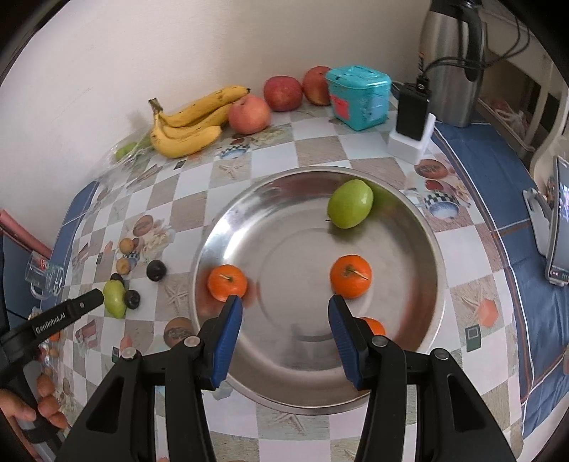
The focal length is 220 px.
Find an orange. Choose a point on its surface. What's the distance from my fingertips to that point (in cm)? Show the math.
Where the fingertips would meet: at (285, 304), depth: about 12.9 cm
Orange: at (350, 273), depth: about 16.7 cm
Forward = object depth - fingertip depth = 16.7 - 12.9 = 3.8 cm
Right of the fingertips: about 5.2 cm
Down from the fingertips: about -1.3 cm
Total distance = sqrt(forward^2 + right^2 + down^2) = sqrt(3.8^2 + 5.2^2 + (-1.3)^2) = 6.6 cm
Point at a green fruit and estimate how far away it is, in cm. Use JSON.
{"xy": [350, 203], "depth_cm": 18.9}
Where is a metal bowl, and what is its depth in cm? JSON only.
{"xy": [275, 231], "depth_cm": 23.7}
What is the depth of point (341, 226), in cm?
20.7
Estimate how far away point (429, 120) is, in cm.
23.0
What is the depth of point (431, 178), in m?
0.222
